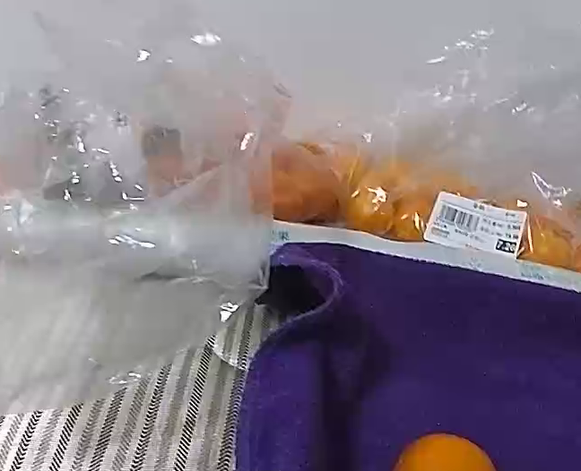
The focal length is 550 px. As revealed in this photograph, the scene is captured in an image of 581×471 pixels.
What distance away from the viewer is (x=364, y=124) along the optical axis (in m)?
0.37

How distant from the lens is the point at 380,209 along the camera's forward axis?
33.1 cm

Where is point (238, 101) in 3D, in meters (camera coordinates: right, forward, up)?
(-0.023, 0.226, 0.056)

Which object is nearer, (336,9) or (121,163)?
(121,163)

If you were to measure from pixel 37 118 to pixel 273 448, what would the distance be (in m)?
0.17

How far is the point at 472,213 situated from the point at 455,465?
0.20 metres

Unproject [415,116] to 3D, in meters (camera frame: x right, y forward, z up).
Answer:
(0.081, 0.363, 0.082)

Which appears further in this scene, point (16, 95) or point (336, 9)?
point (336, 9)

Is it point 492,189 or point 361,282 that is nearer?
point 361,282

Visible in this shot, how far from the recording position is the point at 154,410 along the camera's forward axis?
0.670 ft

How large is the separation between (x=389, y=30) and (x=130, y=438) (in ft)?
1.01

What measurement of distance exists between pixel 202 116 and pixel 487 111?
0.728 feet

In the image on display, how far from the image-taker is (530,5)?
0.35 meters

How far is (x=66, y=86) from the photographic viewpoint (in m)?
0.21

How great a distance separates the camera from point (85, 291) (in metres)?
0.17

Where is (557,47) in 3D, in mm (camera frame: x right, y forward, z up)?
(186, 357, 148)

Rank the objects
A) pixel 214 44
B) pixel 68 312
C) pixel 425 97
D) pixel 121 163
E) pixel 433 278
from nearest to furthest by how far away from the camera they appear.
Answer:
pixel 68 312 → pixel 214 44 → pixel 121 163 → pixel 433 278 → pixel 425 97

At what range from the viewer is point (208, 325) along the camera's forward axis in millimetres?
177

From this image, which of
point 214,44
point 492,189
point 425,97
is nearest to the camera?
point 214,44

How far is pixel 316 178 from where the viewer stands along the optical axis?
34.9cm

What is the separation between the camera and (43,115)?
0.729ft

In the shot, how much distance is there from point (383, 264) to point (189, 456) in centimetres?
11.9

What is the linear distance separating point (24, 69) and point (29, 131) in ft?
0.74
